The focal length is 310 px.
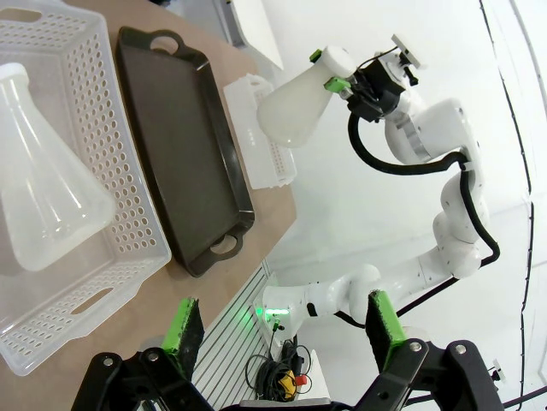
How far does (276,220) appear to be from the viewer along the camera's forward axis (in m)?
0.889

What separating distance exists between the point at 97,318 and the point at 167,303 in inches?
7.49

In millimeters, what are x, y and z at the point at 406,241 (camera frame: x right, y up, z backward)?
(778, -184, -1687)

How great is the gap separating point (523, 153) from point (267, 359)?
162.2 centimetres

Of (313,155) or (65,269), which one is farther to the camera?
(313,155)

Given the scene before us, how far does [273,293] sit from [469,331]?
4.809 ft

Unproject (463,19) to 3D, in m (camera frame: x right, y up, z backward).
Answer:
(1.031, 1.027, -1.216)

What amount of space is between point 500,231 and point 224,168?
1620 millimetres

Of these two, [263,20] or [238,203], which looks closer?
[238,203]

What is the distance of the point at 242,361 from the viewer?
83.7cm

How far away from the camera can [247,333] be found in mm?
909

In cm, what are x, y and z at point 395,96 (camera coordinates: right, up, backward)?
(19.8, 18.3, -45.2)

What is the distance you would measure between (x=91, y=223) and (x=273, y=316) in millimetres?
876

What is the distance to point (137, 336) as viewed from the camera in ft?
1.067

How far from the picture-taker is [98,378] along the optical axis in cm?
7.7

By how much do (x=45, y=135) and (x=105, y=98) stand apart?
9.6 cm

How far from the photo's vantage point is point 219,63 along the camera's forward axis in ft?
2.393

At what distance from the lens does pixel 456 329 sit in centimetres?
163.2

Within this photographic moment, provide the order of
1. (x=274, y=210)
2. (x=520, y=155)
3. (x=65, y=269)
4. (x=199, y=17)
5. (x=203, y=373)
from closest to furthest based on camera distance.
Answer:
(x=65, y=269) < (x=203, y=373) < (x=274, y=210) < (x=520, y=155) < (x=199, y=17)

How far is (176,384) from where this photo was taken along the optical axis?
80 millimetres

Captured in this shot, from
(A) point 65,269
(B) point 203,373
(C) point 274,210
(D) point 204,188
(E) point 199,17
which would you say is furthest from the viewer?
(E) point 199,17

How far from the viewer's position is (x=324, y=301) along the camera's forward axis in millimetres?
985

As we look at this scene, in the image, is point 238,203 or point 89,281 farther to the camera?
point 238,203
